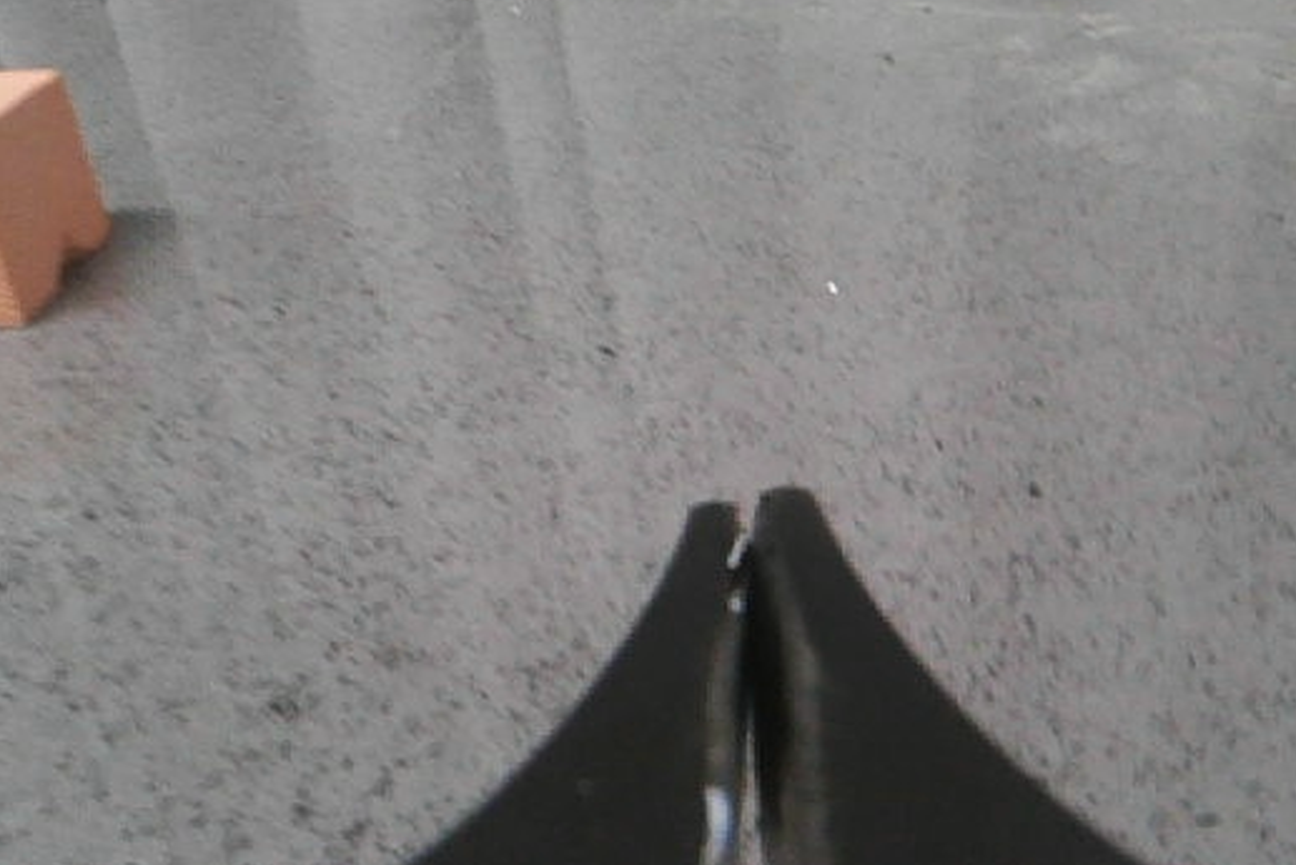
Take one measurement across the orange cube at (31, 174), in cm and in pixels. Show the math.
Real size ≈ 7.7 cm
Edges: (31, 71), (31, 319)
Size in the image = 319 - 71 = 248 px
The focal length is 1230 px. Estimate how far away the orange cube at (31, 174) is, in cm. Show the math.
Distance from the camera = focal length · real size / size in the image = 1230 · 7.7 / 248 = 38.2 cm
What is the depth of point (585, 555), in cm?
27.9
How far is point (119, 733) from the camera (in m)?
0.238
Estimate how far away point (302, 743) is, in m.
0.235
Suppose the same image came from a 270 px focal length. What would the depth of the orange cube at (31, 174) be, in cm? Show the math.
Distance from the camera = focal length · real size / size in the image = 270 · 7.7 / 248 = 8.4 cm
